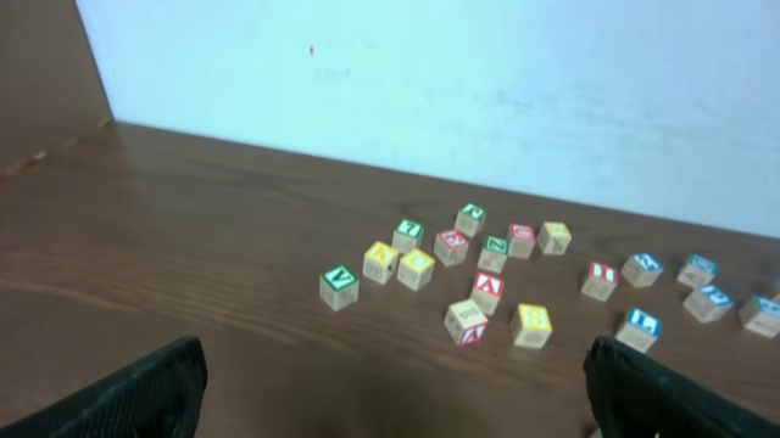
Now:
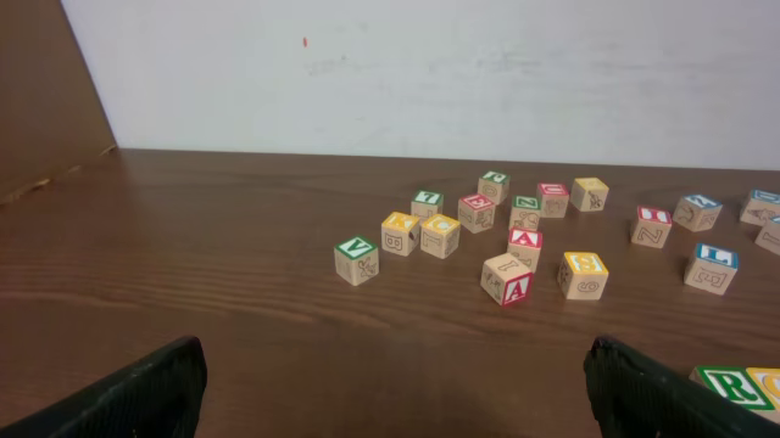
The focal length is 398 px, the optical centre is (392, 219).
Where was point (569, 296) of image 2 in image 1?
[517, 342]
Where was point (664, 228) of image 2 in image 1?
[610, 286]
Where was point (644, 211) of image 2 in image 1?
[596, 267]
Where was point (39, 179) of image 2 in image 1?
[36, 152]
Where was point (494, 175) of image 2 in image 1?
[472, 209]
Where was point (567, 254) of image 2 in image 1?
[521, 306]
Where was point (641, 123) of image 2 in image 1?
[614, 172]
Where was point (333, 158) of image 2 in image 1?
[326, 162]
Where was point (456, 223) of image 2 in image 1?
[431, 260]
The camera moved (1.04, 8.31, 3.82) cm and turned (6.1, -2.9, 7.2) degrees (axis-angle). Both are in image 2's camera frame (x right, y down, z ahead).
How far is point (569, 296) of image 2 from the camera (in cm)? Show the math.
Match in image 1: (517, 342)
Lens distortion: small
With the camera's turn undone = (517, 342) rotated by (-6.1, 2.9, -7.2) degrees = (563, 374)
Shift in y = 374 - 296 = 78 px
Pixels from centre = 374 - 219 = 155 px
Depth = (focal length * move down - pixels from centre * move ahead) / shift = (398 * 8.31 - 155 * 3.82) / 78 = (3307.38 - 592.1) / 78 = 2715.28 / 78 = 34.8 cm
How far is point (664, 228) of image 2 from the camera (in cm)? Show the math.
Match in image 1: (610, 286)
Lens distortion: small
With the camera's turn undone = (610, 286) rotated by (-6.1, 2.9, -7.2) degrees = (652, 302)
Shift in y = 302 - 228 = 74 px
Pixels from centre = 302 - 219 = 83 px
Depth = (focal length * move down - pixels from centre * move ahead) / shift = (398 * 8.31 - 83 * 3.82) / 74 = (3307.38 - 317.06) / 74 = 2990.32 / 74 = 40.4 cm
